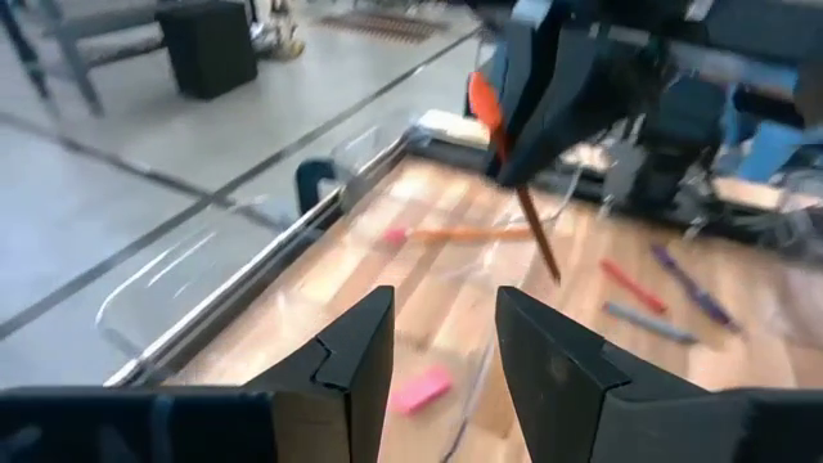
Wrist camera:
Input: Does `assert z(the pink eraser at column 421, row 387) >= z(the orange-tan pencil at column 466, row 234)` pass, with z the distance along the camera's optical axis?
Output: no
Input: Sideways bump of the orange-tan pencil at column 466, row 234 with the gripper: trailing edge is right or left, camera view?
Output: left
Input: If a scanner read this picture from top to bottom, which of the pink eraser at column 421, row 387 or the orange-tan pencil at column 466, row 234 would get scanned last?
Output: the pink eraser
